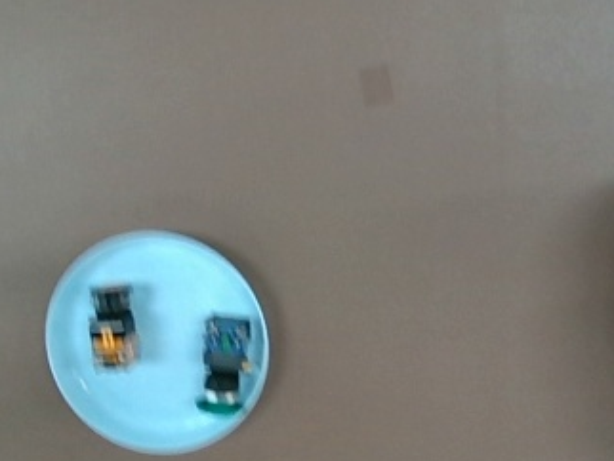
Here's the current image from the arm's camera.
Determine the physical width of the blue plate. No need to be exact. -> About 7 inches.
